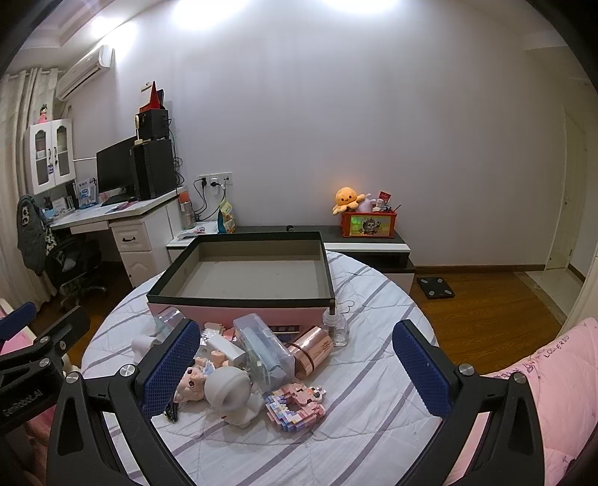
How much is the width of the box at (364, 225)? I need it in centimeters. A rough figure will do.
approx. 15 cm

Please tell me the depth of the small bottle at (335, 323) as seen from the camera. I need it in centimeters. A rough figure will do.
approx. 27 cm

